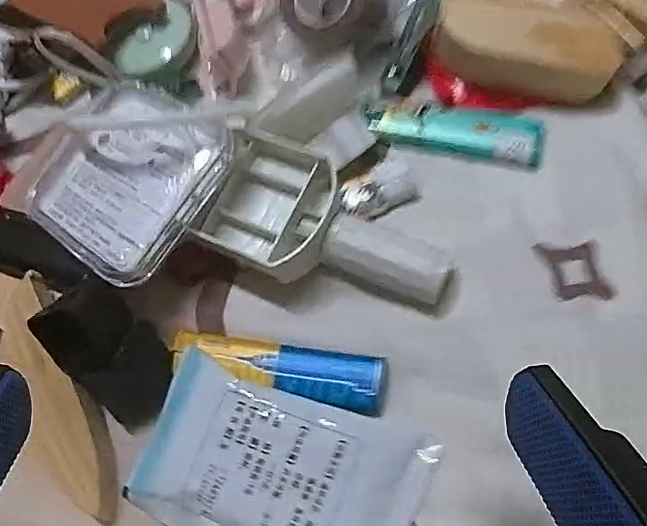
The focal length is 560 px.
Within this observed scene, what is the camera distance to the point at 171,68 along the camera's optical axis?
0.256 m

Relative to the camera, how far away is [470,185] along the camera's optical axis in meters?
0.225

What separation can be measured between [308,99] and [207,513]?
164mm

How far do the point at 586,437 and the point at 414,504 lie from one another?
0.113 metres

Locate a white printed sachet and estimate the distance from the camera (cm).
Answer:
(286, 484), 19.3 cm

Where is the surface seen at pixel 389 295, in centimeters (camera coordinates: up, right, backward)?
(-1.3, 2.6, -21.5)

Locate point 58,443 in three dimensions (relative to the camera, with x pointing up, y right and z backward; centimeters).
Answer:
(-7.3, -10.1, -19.5)

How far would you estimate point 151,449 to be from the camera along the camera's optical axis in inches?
7.71

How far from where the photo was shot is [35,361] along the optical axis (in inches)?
7.94

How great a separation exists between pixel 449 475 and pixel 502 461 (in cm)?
2.0

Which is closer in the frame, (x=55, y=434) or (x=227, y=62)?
(x=55, y=434)

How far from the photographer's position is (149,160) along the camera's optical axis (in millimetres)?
214

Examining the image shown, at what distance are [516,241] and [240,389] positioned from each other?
0.120 metres

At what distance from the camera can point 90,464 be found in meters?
0.193

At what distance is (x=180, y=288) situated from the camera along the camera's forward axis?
0.230 metres

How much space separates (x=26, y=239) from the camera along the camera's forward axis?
22.4 centimetres

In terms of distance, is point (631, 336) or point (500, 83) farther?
point (500, 83)

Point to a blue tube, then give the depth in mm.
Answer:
[313,370], 198 mm
